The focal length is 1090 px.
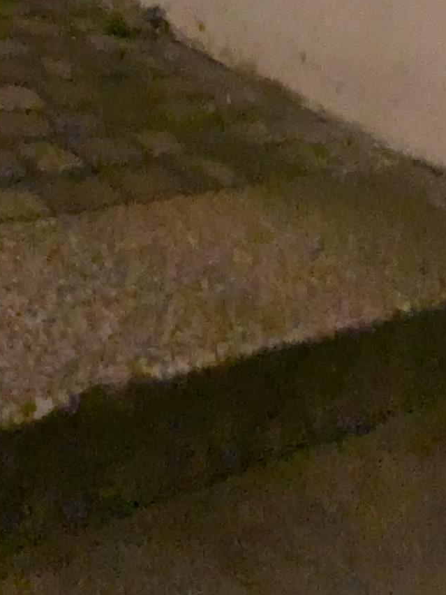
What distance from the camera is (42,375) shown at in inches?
42.1

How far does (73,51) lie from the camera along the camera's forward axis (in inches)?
75.7

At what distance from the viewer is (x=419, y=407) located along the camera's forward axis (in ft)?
4.64

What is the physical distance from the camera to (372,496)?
125 cm

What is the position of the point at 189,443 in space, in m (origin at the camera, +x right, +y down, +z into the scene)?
(-0.04, 0.16, 1.18)

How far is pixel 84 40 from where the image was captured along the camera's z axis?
199cm

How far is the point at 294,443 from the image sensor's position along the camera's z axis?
1289mm

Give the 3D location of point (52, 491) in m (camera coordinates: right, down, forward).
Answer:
(-0.17, 0.19, 1.09)

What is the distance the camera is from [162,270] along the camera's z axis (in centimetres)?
130

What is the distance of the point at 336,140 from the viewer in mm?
1761

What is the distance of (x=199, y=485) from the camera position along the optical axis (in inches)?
47.9
